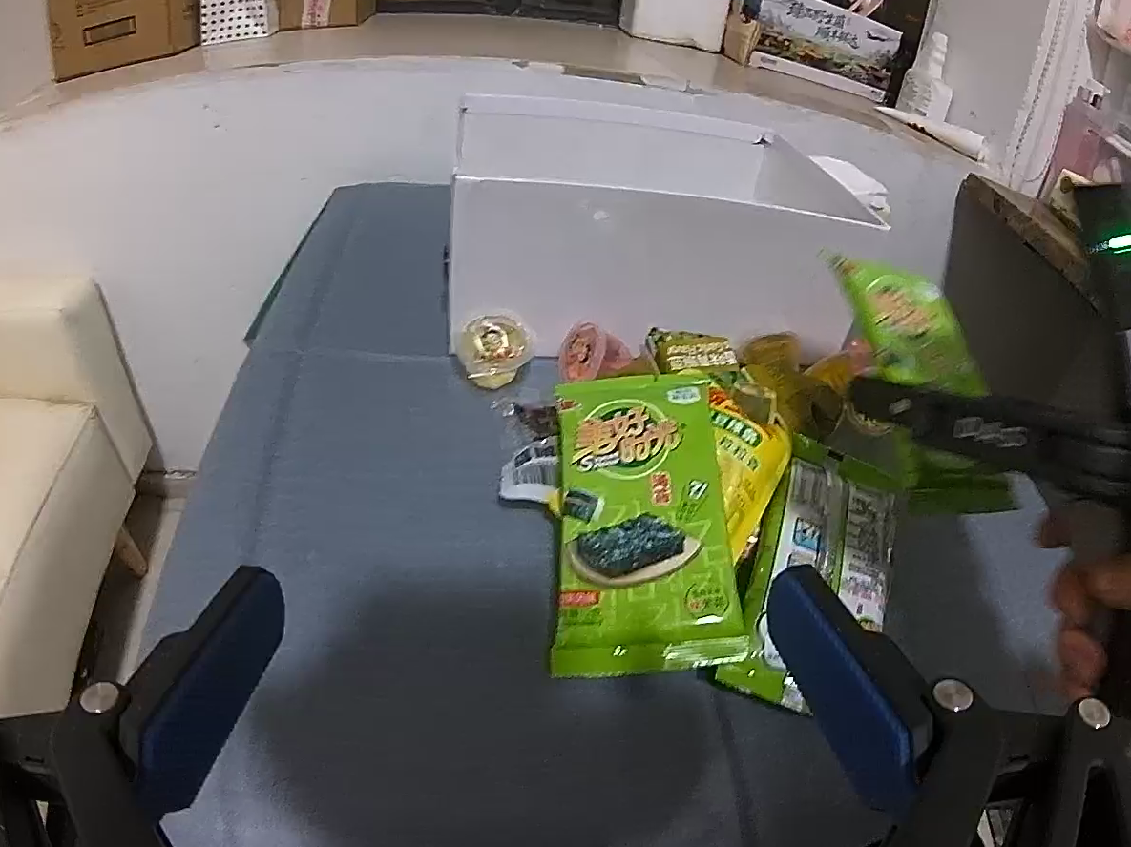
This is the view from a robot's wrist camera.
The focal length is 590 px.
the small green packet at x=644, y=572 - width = 7.0 cm
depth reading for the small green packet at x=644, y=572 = 22.8 cm
